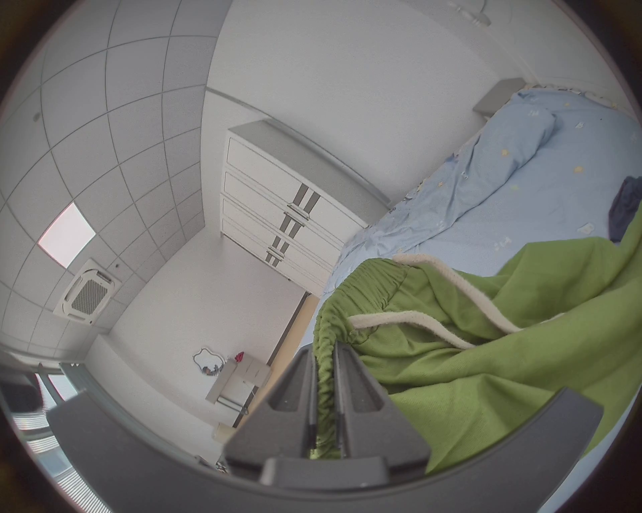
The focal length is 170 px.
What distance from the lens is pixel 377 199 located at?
5.382 feet

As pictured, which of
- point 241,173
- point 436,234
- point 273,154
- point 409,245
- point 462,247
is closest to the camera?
point 462,247

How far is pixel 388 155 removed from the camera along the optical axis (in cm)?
136.3

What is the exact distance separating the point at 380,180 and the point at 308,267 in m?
1.288

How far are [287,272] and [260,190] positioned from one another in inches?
47.25

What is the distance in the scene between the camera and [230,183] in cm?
165.4

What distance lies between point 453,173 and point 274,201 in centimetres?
147.3

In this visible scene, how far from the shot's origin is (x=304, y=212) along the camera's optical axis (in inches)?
61.62

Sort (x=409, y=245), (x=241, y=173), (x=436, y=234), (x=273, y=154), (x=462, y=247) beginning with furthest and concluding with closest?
1. (x=241, y=173)
2. (x=273, y=154)
3. (x=409, y=245)
4. (x=436, y=234)
5. (x=462, y=247)

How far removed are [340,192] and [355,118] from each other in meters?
0.696

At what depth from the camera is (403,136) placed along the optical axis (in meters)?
1.188

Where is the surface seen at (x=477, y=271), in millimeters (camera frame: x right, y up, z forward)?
(424, -37, 365)

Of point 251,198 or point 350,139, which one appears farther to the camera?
point 251,198

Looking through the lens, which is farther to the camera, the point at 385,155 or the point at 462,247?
the point at 385,155

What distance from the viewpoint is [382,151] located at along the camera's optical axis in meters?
1.359

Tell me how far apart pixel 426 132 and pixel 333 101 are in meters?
0.831

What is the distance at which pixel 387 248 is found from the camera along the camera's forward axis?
851mm

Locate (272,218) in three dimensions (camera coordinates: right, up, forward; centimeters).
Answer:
(-51.2, 41.7, 180.0)

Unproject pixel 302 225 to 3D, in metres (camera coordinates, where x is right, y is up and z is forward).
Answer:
(-0.174, 0.312, 1.697)

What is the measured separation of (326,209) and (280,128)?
1001 mm

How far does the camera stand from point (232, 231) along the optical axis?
7.530 feet

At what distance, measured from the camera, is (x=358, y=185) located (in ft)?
5.225

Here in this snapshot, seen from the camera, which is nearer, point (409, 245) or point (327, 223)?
point (409, 245)
